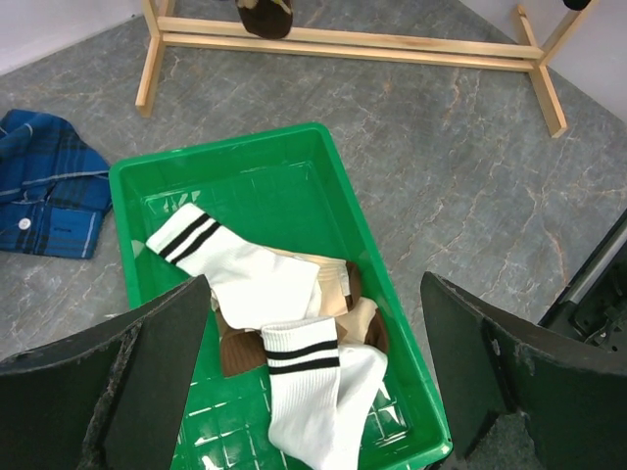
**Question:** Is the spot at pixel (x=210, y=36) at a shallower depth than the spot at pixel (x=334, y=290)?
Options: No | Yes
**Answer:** No

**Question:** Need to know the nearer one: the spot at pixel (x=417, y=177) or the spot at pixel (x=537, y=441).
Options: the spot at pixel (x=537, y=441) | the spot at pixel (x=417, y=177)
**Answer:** the spot at pixel (x=537, y=441)

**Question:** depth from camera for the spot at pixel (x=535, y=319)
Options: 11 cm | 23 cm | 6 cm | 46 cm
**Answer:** 46 cm

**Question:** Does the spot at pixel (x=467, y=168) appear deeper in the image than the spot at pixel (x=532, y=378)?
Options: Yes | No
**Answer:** Yes

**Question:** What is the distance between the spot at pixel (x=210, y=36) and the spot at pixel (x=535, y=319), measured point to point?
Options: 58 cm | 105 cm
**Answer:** 58 cm

